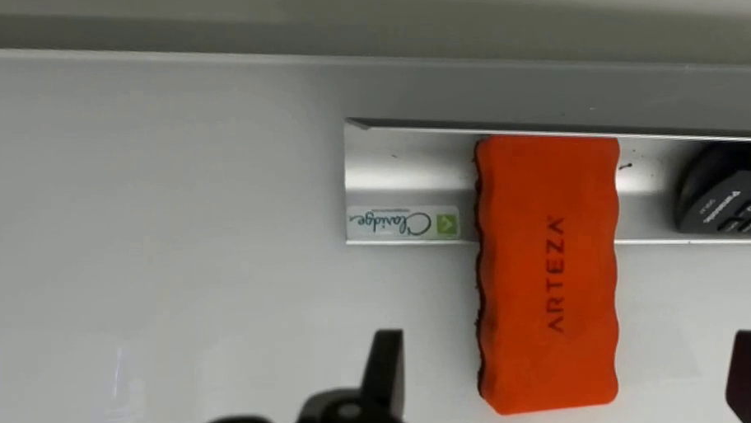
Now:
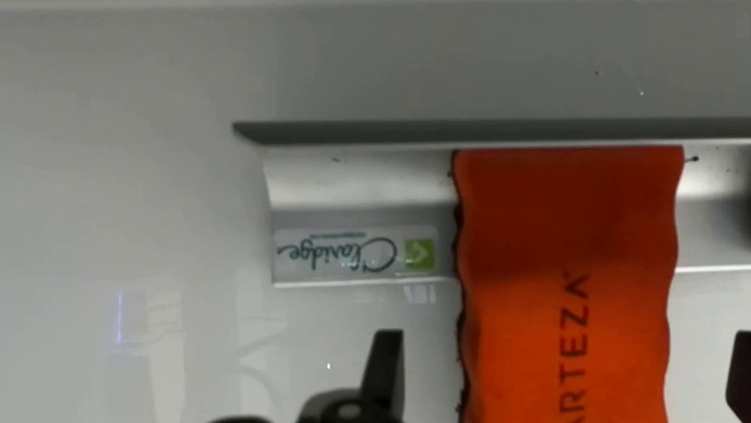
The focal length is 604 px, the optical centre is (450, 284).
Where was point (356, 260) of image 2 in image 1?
[403, 227]
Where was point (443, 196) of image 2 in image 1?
[463, 184]
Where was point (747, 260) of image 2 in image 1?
[669, 237]
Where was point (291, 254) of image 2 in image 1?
[359, 221]
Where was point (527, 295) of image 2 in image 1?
[525, 230]
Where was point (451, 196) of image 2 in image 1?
[471, 180]
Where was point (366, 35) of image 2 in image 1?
[408, 84]
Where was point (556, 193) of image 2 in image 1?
[542, 166]
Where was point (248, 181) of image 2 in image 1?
[325, 176]
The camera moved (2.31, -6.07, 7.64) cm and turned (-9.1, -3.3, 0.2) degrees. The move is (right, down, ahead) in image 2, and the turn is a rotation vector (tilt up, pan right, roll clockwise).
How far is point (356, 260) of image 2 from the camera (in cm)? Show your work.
Same point in image 1: (403, 227)
Lens distortion: small
Corrected for the turn = (403, 227) rotated by (9.1, 3.3, -0.2) degrees = (437, 128)
Parallax in y = 128 - 260 = -132 px
Pixels from centre = 128 - 284 = -156 px
Depth = (focal length * move down - pixels from centre * move ahead) / parallax = (604 * (-6.07) - (-156) * 7.64) / (-132) = (-3666.28 - (-1191.84)) / (-132) = -2474.44 / (-132) = 18.7 cm
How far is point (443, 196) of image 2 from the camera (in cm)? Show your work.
Same point in image 1: (463, 184)
Lens distortion: small
Corrected for the turn = (463, 184) rotated by (9.1, 3.3, -0.2) degrees = (499, 81)
Parallax in y = 81 - 196 = -115 px
Pixels from centre = 81 - 284 = -203 px
Depth = (focal length * move down - pixels from centre * move ahead) / parallax = (604 * (-6.07) - (-203) * 7.64) / (-115) = (-3666.28 - (-1550.92)) / (-115) = -2115.36 / (-115) = 18.4 cm
